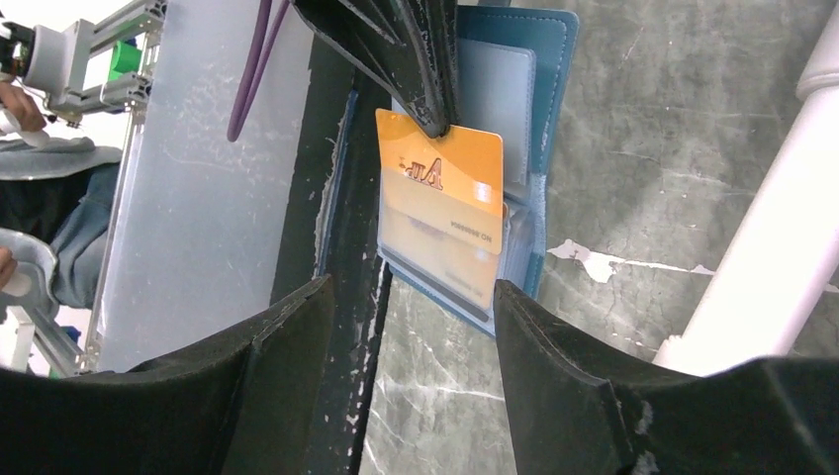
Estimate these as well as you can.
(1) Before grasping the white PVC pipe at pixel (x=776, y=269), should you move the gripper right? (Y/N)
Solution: Y.
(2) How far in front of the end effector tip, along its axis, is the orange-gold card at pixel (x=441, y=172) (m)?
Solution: 0.066
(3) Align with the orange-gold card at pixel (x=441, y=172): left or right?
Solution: right
